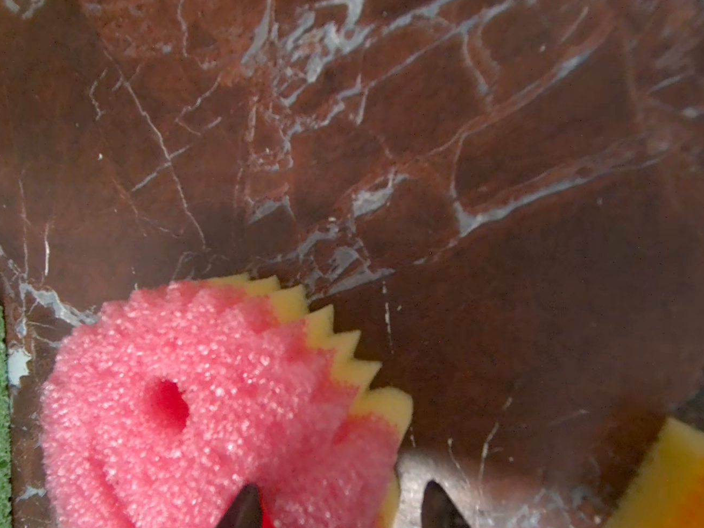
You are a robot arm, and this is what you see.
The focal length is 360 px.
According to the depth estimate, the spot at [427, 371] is 4.3 inches from the camera.
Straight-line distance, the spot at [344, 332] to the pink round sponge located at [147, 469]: 2.6 inches.
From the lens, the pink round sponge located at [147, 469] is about 3.8 inches away.
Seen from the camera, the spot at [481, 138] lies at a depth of 4.1 inches.
